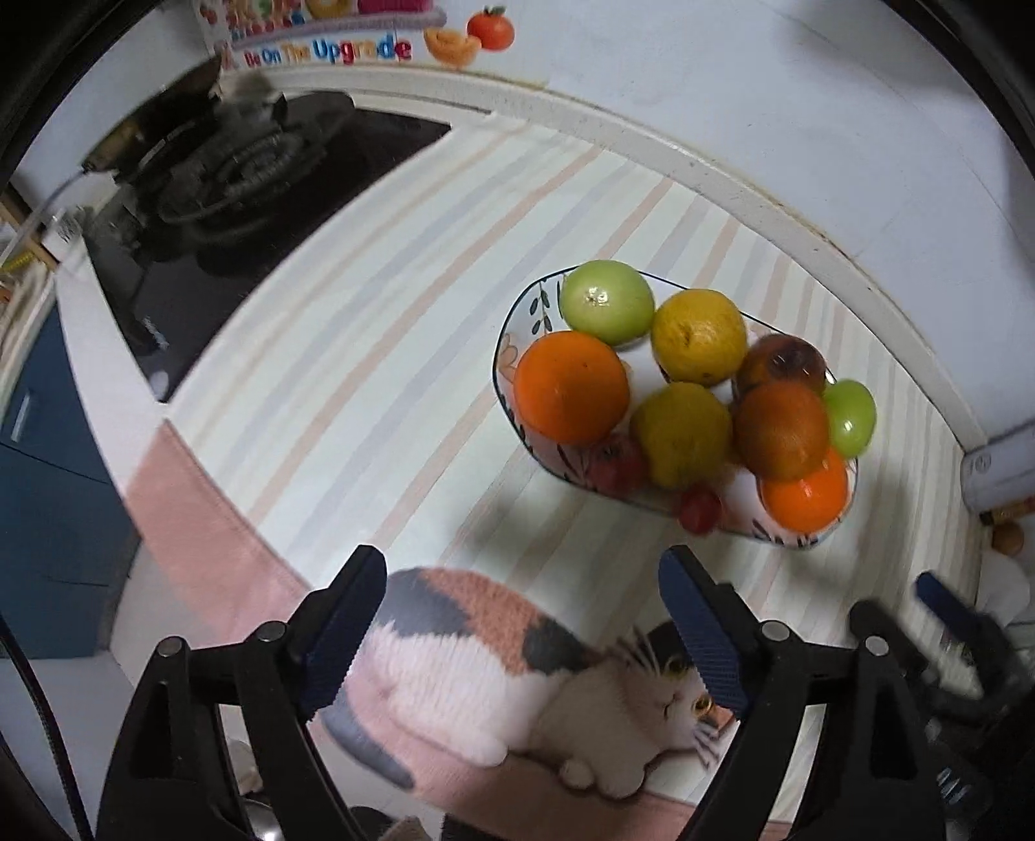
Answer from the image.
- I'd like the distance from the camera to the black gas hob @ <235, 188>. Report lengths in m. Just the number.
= 0.271
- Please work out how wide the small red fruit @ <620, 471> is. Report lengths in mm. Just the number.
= 32
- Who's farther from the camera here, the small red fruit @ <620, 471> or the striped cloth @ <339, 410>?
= striped cloth
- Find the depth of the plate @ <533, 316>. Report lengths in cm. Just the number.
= 24.6
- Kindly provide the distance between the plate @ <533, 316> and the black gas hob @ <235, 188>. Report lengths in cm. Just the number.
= 35.9
